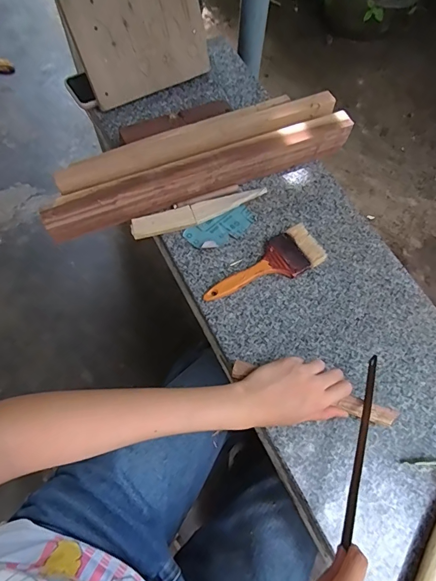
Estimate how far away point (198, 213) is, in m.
0.57
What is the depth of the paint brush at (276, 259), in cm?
54.2
